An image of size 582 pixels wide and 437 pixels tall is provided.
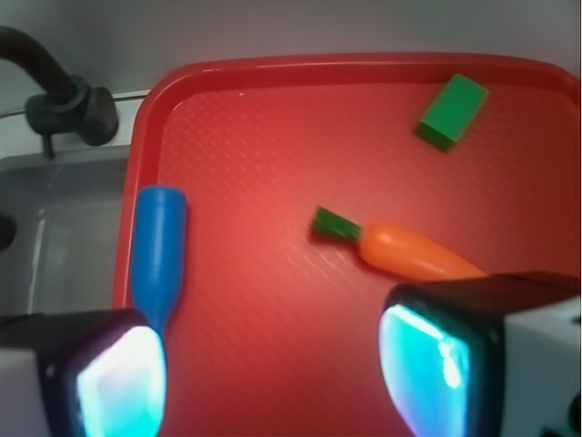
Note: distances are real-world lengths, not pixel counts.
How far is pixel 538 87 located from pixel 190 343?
355 mm

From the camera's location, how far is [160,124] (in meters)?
0.239

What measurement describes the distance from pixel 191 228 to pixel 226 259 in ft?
0.118

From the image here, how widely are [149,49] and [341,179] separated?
0.177m

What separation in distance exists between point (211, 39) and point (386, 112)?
0.479 ft

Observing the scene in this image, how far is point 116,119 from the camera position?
0.788 feet

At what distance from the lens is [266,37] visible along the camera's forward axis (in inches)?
8.64

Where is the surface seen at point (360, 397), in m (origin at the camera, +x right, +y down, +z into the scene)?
(0.054, 0.112, 0.187)

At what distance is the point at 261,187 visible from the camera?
0.743ft

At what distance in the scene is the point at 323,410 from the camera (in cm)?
18.7

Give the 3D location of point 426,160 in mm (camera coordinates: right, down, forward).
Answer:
(115, -48, 226)

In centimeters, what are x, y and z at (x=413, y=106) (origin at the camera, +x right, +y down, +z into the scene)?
(11.1, -9.4, 23.7)

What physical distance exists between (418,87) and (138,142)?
0.750 feet

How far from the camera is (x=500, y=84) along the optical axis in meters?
0.238

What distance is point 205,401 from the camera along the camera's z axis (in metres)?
0.191

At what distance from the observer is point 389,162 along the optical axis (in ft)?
0.744

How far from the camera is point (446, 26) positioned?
21.1 centimetres

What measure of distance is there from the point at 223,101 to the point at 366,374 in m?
0.230
